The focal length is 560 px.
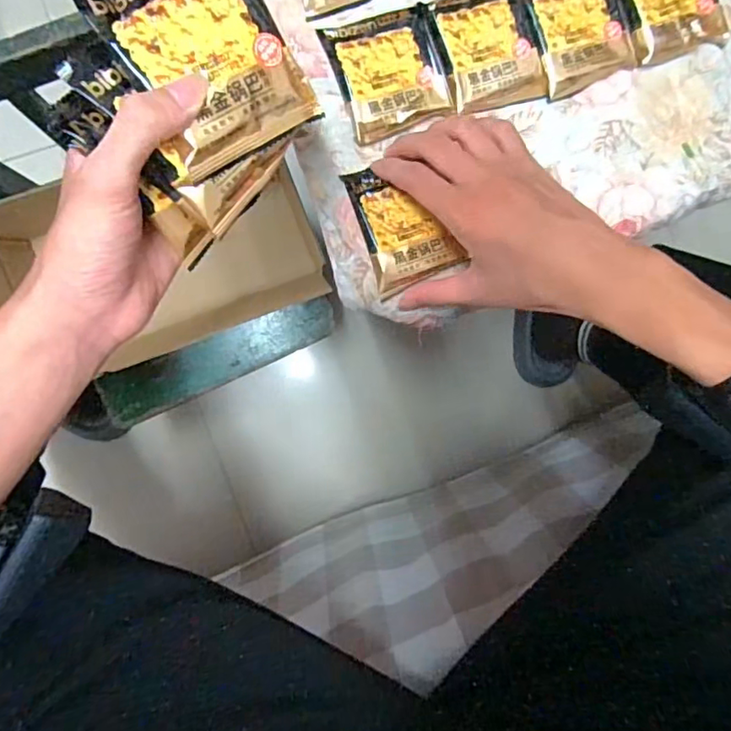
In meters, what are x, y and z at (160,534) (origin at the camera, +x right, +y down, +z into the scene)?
(-0.296, 0.241, 0.856)

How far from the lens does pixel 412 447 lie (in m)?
0.900

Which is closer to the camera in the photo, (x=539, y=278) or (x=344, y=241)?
(x=539, y=278)

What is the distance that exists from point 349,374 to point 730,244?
105.1 centimetres

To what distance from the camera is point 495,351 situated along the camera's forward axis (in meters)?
0.892

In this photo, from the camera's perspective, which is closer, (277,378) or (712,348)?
(712,348)

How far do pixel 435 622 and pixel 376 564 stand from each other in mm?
139

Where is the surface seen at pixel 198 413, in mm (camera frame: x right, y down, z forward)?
(-250, 68, 862)

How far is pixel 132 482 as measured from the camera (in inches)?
33.42

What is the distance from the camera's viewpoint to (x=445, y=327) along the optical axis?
89.0cm

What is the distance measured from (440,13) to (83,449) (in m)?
0.749

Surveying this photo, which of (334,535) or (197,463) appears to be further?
(197,463)

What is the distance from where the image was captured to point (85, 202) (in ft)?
0.761

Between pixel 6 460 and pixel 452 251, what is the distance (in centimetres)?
28.4

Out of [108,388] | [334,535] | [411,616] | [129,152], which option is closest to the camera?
[129,152]

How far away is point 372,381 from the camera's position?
0.891 metres

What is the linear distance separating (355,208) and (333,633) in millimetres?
413

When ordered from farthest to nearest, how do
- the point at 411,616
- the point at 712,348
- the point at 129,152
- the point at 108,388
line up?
the point at 108,388 → the point at 411,616 → the point at 712,348 → the point at 129,152

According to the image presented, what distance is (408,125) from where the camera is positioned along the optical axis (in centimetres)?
37.7

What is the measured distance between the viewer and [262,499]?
2.909 feet

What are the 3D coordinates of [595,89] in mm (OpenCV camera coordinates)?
(180, -216, 405)

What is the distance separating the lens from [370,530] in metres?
0.743

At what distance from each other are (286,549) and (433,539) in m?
0.219
